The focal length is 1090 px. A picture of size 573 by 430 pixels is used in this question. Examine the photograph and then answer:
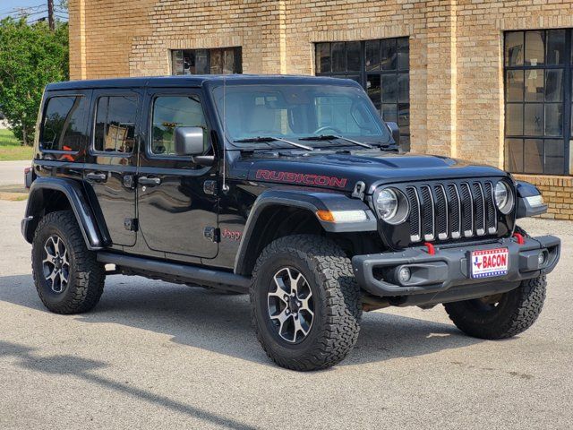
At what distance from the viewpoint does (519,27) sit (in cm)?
1594

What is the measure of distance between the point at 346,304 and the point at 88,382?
1.67 meters

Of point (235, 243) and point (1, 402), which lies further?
point (235, 243)

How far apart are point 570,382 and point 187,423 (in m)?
2.39

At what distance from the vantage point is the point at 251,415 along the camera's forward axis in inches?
235

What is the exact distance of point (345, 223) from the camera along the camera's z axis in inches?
261

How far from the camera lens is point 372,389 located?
257 inches

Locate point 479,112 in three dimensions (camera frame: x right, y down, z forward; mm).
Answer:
(2936, -1560, 16641)

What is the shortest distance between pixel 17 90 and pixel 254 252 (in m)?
36.2

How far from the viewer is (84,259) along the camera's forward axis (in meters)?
8.97

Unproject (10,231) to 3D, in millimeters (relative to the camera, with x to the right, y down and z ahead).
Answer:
(-3933, 236, 15570)

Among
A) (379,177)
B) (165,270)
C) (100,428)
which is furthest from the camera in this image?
(165,270)

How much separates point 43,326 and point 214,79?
241 centimetres

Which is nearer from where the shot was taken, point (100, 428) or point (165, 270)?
point (100, 428)

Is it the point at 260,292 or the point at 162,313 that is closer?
the point at 260,292

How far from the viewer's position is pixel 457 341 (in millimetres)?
7961

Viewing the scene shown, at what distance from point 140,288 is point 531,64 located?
8.04 metres

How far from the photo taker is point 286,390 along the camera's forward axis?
6531 millimetres

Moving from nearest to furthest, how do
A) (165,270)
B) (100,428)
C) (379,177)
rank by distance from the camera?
(100,428) < (379,177) < (165,270)

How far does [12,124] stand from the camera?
4312 cm

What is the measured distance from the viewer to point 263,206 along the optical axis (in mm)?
7195

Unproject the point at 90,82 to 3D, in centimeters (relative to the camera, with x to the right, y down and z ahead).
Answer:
(-167, -112, 931)

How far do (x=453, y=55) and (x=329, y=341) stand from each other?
1067cm
